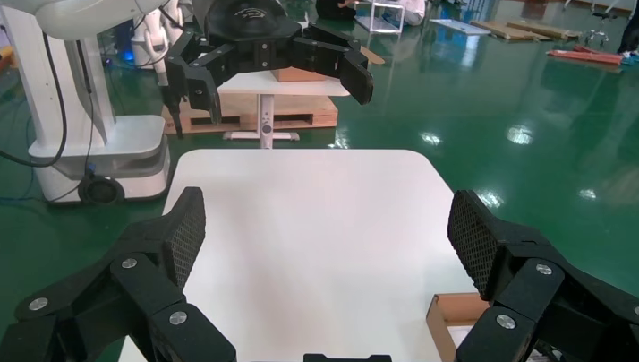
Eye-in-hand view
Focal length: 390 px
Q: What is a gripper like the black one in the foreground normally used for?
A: It is used to grasp, hold and move objects.
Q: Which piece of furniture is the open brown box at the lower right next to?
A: The white table
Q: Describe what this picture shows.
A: Black robot grippers are positioned around an empty white tabletop in a workspace with a shiny green floor and other equipment in the background.
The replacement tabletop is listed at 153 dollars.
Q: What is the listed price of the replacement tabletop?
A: 153 dollars
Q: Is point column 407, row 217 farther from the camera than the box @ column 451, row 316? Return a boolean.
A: true
